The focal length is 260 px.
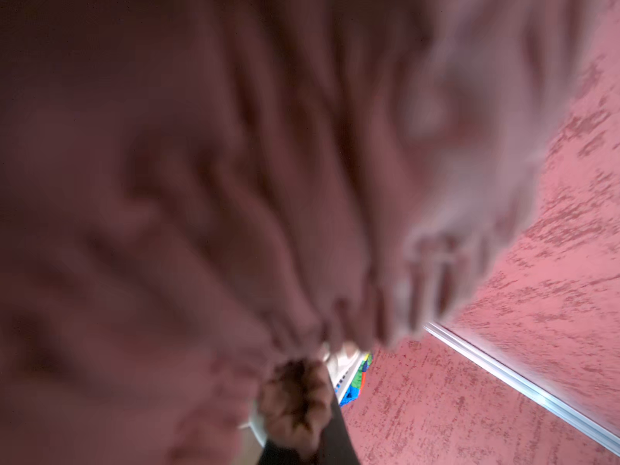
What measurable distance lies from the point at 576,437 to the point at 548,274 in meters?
0.763

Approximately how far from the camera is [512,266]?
0.392 metres

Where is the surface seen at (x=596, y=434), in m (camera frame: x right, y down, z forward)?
(0.790, 0.522, 0.733)

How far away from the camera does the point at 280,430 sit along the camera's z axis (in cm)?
6.7

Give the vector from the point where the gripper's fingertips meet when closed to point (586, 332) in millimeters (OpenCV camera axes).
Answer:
(428, 93, 313)

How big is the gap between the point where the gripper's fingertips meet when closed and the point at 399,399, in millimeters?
890

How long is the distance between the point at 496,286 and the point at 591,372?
0.262 m

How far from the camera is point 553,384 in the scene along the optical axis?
671 mm

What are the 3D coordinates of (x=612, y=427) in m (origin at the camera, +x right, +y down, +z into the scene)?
(0.749, 0.452, 0.659)

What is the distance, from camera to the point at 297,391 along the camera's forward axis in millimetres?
80

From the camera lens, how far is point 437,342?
2.843 ft

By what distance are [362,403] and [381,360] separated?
0.137 meters

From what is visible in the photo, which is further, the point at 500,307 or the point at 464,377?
the point at 464,377

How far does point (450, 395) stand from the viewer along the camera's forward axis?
81.2cm

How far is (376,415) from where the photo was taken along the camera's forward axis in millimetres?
808

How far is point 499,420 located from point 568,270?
2.272ft

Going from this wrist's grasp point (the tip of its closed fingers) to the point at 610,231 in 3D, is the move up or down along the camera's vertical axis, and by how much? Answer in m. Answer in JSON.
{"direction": "up", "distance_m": 0.052}

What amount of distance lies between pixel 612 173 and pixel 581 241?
9.7 centimetres

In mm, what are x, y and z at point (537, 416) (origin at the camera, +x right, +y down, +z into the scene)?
(667, 504, 777)

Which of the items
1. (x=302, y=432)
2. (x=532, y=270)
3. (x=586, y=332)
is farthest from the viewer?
(x=586, y=332)

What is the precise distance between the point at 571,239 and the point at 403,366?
0.681m

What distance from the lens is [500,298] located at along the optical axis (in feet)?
1.586

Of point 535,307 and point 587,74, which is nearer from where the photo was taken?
point 587,74

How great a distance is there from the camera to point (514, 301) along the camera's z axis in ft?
1.514

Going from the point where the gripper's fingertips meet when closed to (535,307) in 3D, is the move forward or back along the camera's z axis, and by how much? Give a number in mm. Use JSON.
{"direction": "forward", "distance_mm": 347}

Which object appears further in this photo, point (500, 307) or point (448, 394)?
point (448, 394)

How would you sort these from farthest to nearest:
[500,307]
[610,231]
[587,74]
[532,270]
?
1. [500,307]
2. [532,270]
3. [610,231]
4. [587,74]
